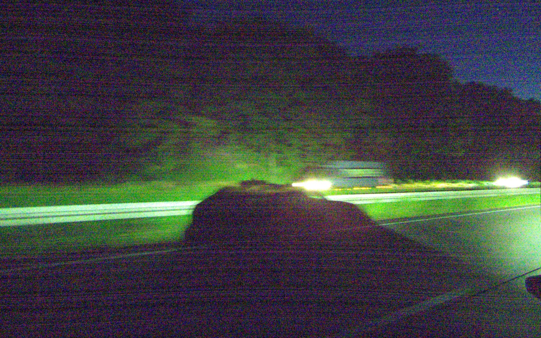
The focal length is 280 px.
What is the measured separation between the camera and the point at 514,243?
19.5ft

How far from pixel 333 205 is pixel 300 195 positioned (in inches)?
51.1

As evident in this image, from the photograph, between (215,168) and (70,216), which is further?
(215,168)

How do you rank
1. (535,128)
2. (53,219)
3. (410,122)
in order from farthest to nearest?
1. (535,128)
2. (410,122)
3. (53,219)

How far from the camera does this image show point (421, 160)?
45371mm

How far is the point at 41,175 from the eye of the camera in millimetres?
21225

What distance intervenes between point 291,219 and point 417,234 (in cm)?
317

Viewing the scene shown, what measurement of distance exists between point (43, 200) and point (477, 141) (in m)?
59.2

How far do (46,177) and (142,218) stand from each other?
21.0 m

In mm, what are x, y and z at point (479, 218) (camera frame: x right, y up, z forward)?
(6827, -1519, 9161)

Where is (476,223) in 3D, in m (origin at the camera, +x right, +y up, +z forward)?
(6.06, -1.51, 8.26)

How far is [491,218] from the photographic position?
30.7ft

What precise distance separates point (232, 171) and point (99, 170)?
451 inches

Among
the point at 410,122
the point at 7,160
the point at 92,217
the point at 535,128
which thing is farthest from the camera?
the point at 535,128

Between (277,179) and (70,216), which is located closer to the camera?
(70,216)

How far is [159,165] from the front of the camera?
26024 mm

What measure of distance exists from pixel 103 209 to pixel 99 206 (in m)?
0.10

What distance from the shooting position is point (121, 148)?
937 inches

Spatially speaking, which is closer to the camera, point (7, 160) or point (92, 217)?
point (92, 217)

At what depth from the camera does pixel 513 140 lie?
47.2 metres

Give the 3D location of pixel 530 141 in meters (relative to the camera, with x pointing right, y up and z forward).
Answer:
(41.52, 4.58, 44.70)

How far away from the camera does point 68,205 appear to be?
5132 mm

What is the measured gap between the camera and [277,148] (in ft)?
92.1
